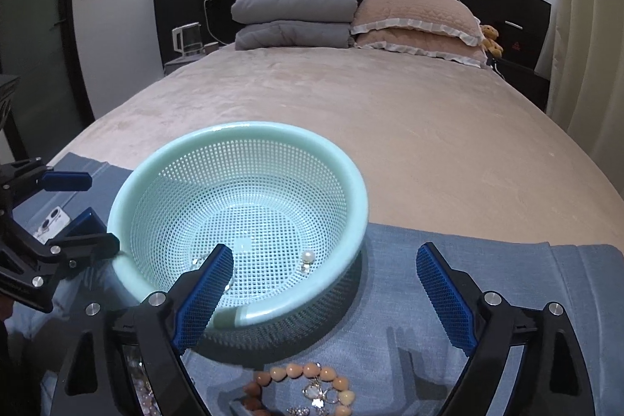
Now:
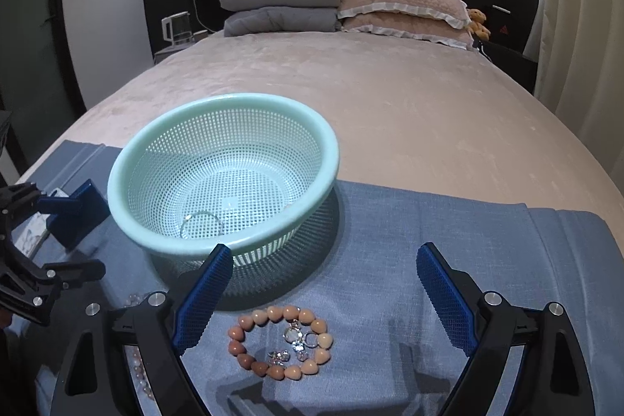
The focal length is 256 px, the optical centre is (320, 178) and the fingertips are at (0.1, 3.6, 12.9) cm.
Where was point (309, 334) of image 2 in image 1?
[330, 390]
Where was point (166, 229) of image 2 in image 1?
[173, 270]
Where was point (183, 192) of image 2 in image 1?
[191, 229]
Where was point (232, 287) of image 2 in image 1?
[247, 339]
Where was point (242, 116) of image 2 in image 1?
[256, 148]
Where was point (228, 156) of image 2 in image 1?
[240, 189]
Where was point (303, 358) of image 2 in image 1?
[323, 414]
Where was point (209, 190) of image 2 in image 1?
[220, 228]
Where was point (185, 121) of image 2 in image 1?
[195, 151]
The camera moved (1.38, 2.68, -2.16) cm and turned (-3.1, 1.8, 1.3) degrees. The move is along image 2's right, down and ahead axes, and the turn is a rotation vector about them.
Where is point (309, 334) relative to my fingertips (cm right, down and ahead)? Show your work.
In image 1: (330, 390)
Lens distortion: too large to triangulate
Depth by eye ≈ 16.3 cm
Right of the camera ≈ -0.8 cm
Down from the camera ≈ 11.5 cm
Offset = (right, down, depth) - fingertips = (-0.8, 11.5, 16.3) - (0.1, 3.6, 12.9) = (-0.9, 7.9, 3.4) cm
Between the fingers? no
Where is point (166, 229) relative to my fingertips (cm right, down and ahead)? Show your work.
In image 1: (173, 270)
Lens distortion: too large to triangulate
Depth by eye ≈ 21.4 cm
Right of the camera ≈ -15.1 cm
Down from the camera ≈ 5.0 cm
Offset = (right, down, depth) - fingertips = (-15.1, 5.0, 21.4) - (0.1, 3.6, 12.9) = (-15.2, 1.4, 8.5) cm
Between the fingers? no
